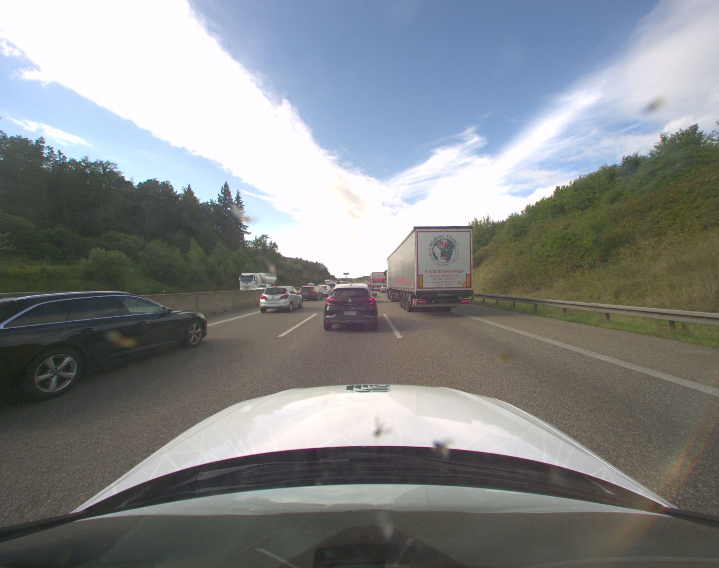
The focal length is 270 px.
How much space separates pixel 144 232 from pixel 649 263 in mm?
91781

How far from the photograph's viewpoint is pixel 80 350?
4063 millimetres

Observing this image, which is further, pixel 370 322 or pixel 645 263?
pixel 645 263

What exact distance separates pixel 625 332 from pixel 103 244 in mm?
60127

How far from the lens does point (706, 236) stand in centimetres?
1336

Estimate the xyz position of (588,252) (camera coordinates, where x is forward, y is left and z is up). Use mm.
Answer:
(18212, -15147, 2016)

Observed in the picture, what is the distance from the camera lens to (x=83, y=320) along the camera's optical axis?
4.25 m

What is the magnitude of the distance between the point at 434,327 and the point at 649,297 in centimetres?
1009

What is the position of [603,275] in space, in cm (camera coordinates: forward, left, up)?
(1584, -1405, 38)

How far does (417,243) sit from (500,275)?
704 inches

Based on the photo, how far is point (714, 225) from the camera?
44.5 feet

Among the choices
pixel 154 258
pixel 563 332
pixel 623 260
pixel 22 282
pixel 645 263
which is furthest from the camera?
pixel 154 258

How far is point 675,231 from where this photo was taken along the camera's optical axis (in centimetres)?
1502

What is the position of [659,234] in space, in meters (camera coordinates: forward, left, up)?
(16.00, -17.55, 2.81)

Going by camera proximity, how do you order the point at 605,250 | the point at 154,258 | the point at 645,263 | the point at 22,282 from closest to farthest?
the point at 645,263
the point at 605,250
the point at 22,282
the point at 154,258

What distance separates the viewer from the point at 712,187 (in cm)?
1601

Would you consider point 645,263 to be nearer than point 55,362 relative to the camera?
No

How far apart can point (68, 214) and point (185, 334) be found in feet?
256

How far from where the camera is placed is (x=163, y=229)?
79.7 meters

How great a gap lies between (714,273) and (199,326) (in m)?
18.7

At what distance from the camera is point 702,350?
223 inches

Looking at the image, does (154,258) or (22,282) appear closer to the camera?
(22,282)

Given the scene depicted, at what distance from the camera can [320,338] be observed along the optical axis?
759cm
